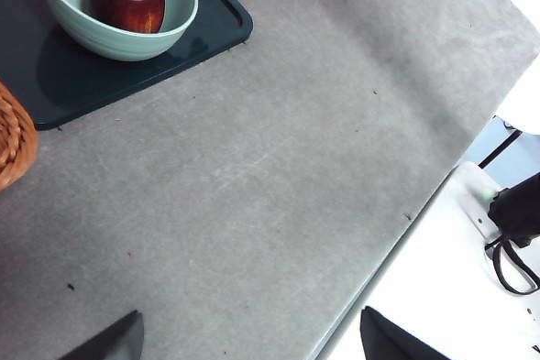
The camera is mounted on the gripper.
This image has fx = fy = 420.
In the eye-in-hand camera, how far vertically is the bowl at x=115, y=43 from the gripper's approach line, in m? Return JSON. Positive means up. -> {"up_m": 0.09}
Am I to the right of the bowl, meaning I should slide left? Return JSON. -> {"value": true}
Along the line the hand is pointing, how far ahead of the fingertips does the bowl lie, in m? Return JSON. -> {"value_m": 0.23}
